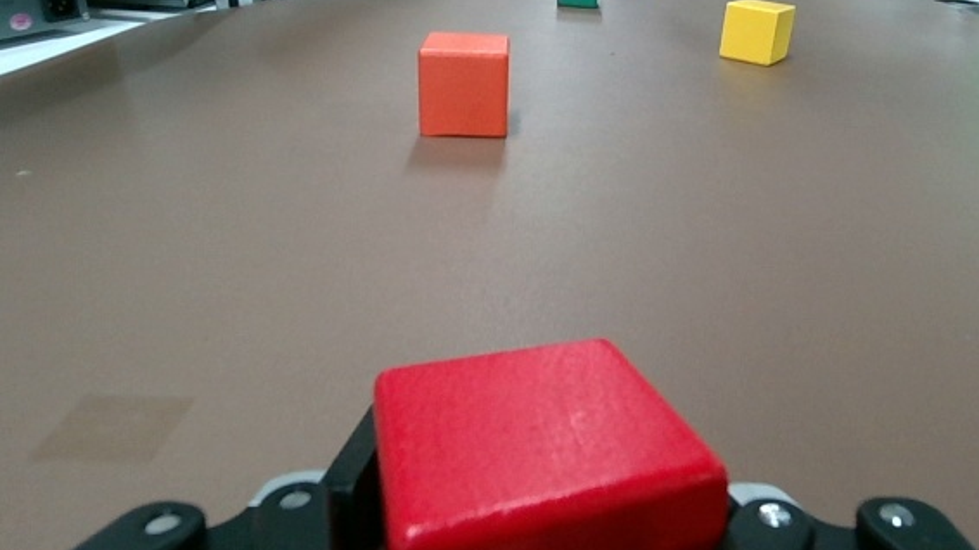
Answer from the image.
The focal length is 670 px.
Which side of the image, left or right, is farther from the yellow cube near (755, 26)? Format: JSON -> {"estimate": "left"}
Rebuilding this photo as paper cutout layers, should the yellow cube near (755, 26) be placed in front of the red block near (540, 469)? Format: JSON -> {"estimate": "no"}
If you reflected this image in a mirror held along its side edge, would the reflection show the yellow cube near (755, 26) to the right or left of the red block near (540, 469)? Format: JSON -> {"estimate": "left"}
